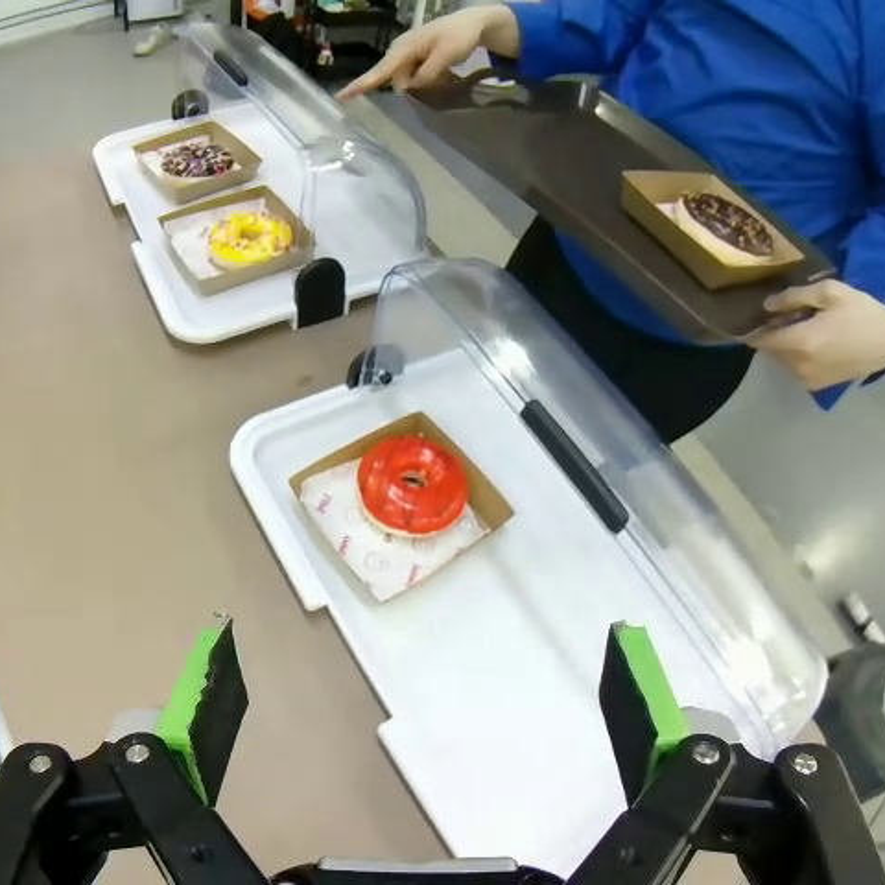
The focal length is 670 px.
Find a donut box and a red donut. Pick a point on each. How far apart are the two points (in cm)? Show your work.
Donut box: at (389, 563), depth ≈ 52.9 cm
Red donut: at (413, 487), depth ≈ 53.6 cm
Difference in the image plane ≈ 6.3 cm
Depth difference = 53.6 − 52.9 = 0.7 cm
Straight-line distance = √(difference in the image plane² + depth difference²) = √(6.3² + 0.7²) = 6.3 cm
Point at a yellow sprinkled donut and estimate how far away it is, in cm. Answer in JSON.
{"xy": [249, 238], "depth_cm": 70.0}
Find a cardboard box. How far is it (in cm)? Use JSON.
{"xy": [179, 188], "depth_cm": 74.5}
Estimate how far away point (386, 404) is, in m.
0.614
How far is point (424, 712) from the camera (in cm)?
46.5
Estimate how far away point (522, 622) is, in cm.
52.0
